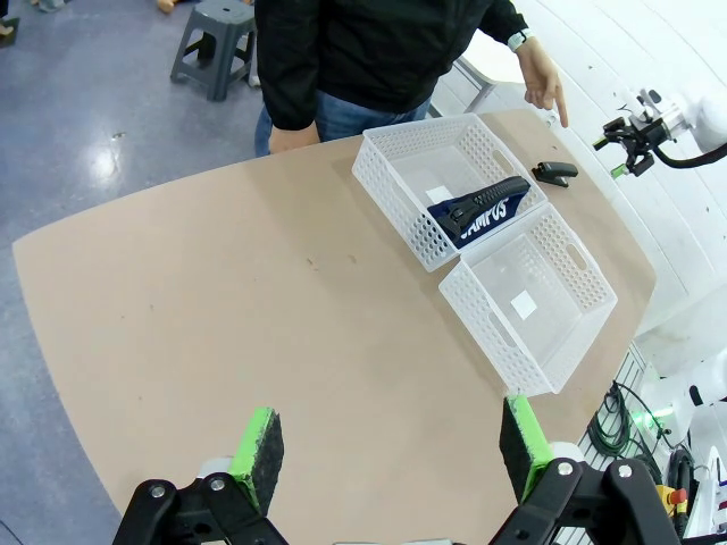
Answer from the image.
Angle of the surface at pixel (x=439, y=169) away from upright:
89°
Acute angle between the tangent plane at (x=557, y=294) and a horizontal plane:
2°
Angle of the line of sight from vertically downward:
38°
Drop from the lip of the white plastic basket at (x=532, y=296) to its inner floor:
2.8 in
